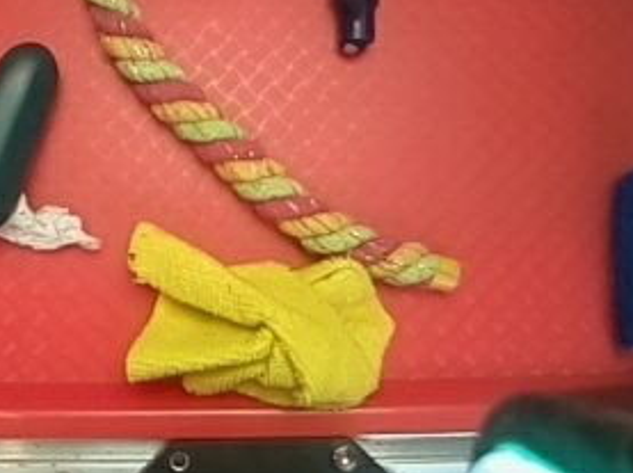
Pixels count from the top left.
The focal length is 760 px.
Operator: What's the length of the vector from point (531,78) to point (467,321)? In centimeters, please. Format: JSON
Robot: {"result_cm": 9.6}
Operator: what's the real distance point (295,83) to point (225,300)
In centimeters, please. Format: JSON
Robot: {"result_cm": 8.7}
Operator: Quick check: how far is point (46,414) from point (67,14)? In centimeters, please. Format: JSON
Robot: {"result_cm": 14.7}
